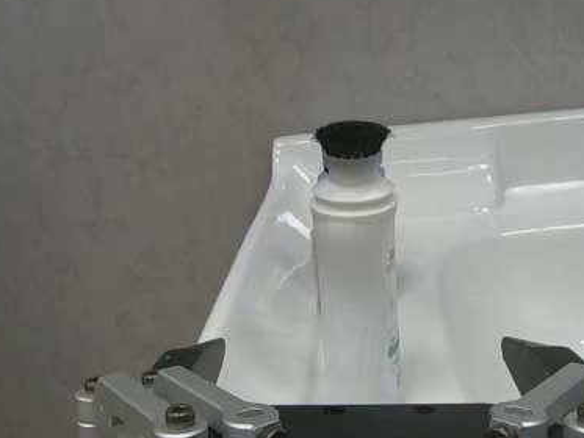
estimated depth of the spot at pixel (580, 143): 553 millimetres
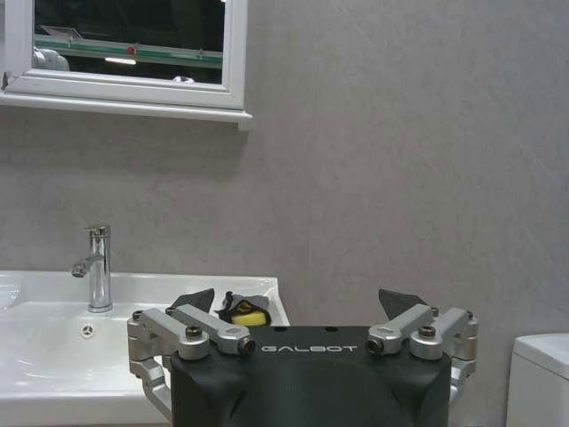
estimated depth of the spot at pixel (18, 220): 786 millimetres
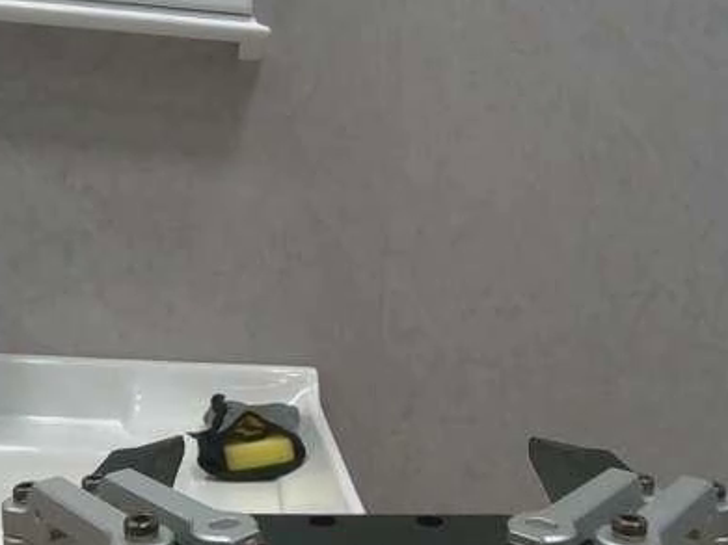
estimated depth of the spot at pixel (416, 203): 881 millimetres
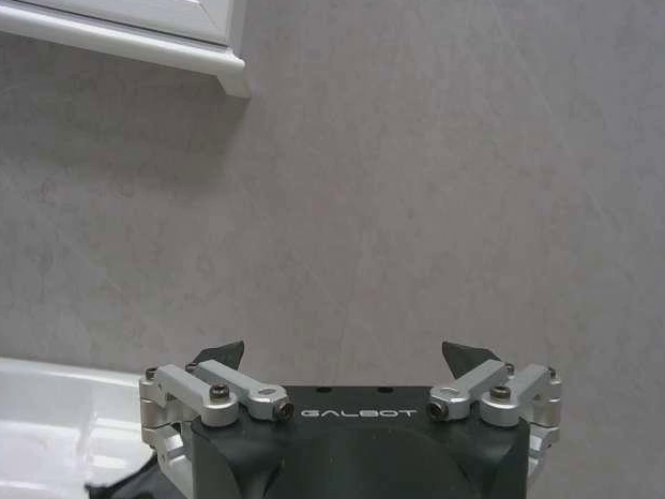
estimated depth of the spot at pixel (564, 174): 547 millimetres
